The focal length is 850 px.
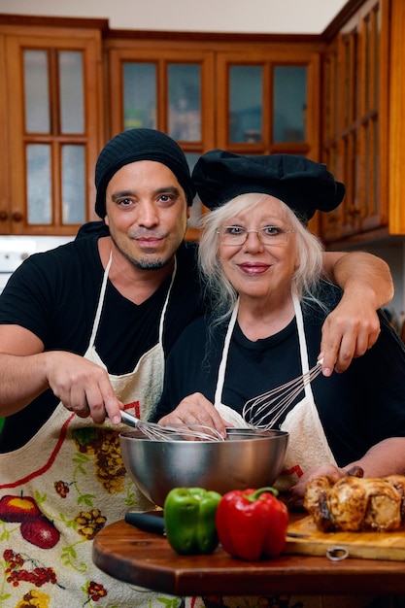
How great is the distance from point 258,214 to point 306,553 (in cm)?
71

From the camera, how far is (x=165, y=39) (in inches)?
144

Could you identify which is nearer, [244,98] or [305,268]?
[305,268]

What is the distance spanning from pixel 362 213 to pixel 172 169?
1.59 meters

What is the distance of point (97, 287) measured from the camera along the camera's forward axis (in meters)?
1.78

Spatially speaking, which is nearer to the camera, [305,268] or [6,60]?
[305,268]

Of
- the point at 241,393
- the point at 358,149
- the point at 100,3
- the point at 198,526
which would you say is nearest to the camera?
the point at 198,526

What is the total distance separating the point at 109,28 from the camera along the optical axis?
366cm

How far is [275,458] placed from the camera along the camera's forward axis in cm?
127

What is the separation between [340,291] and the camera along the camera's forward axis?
1674 mm

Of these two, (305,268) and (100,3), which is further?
(100,3)

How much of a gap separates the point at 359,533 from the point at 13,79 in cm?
287

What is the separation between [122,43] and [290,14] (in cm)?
83

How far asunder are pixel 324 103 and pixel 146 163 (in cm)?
222

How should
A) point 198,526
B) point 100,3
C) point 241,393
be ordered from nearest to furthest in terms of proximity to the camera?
1. point 198,526
2. point 241,393
3. point 100,3

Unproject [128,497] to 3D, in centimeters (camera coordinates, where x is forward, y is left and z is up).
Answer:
(169, 15, -38)

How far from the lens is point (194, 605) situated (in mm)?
1525

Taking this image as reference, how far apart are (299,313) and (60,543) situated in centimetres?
65

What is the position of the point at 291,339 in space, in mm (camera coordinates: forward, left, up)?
(1599, -168, -67)

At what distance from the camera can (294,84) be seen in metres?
3.77

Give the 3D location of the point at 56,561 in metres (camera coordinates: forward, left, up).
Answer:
(1.65, 0.28, -0.50)

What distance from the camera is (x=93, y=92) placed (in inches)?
141

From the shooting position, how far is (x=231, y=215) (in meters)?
1.62
